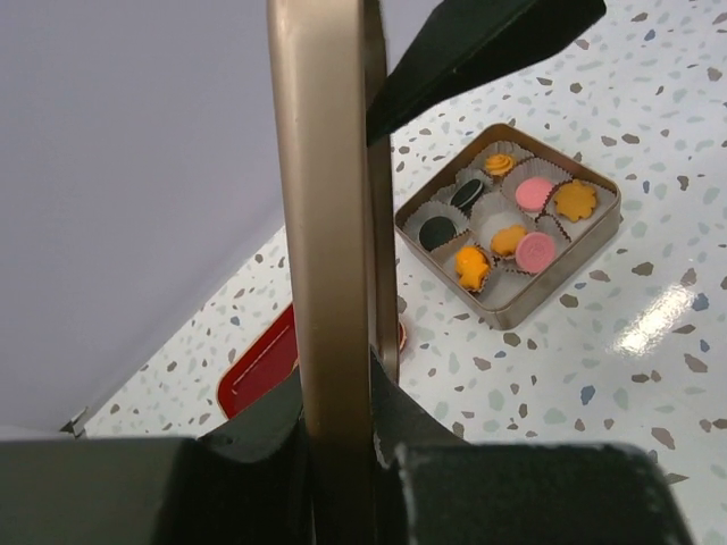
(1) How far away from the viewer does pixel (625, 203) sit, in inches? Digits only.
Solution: 19
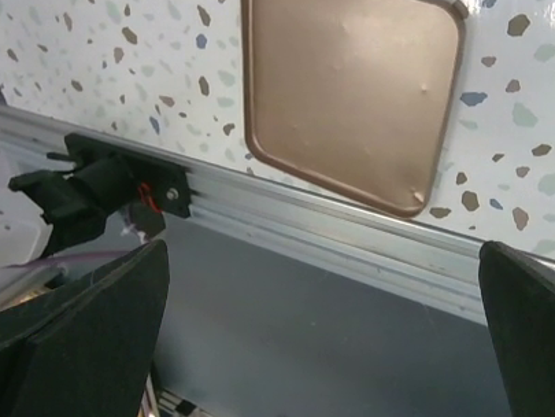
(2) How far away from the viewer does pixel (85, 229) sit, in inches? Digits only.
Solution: 23
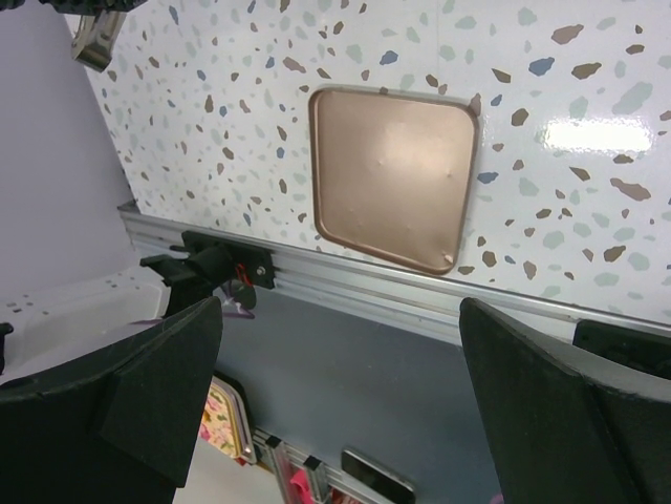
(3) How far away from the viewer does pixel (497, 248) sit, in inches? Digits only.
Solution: 17
